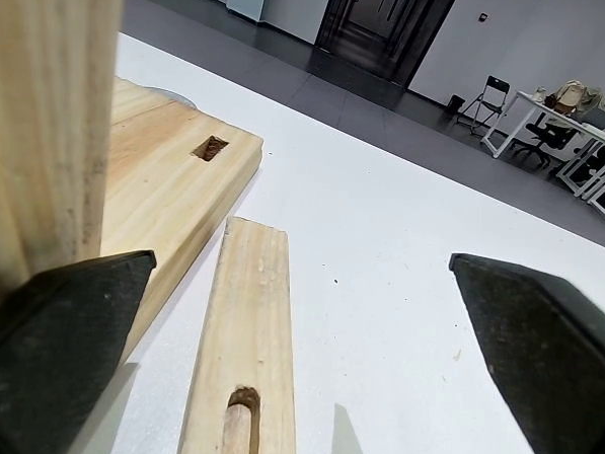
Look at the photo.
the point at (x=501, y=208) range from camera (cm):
39.8
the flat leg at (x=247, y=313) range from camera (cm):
13.0
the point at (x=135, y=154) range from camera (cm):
18.4
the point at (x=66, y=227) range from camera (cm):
6.9
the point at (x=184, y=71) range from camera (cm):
37.1
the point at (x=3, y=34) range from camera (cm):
4.2
